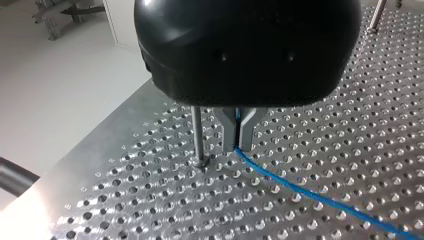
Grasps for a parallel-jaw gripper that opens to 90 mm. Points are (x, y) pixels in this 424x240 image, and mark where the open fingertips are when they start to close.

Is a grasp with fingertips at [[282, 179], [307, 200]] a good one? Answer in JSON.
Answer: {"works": false, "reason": "slips"}

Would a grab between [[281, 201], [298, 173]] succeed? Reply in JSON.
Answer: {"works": true}

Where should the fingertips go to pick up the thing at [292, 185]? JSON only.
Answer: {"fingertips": [[289, 201], [299, 177]]}

